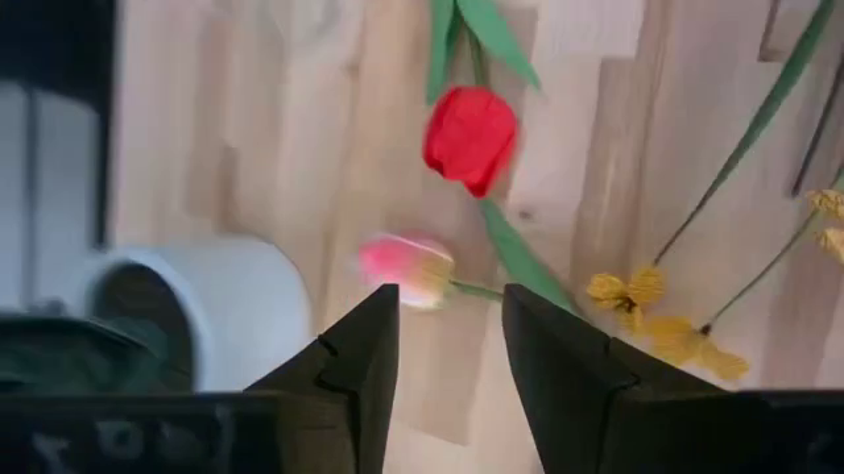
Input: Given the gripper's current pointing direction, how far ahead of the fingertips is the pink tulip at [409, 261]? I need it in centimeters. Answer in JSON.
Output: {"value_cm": 10.1}
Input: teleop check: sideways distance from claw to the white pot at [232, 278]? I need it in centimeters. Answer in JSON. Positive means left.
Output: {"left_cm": 10.4}
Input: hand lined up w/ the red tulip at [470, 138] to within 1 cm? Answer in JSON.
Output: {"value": false}
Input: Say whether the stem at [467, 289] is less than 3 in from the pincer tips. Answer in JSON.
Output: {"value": false}
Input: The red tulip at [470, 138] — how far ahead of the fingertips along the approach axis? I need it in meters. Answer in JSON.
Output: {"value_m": 0.096}
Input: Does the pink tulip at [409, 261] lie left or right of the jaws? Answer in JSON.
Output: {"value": "left"}
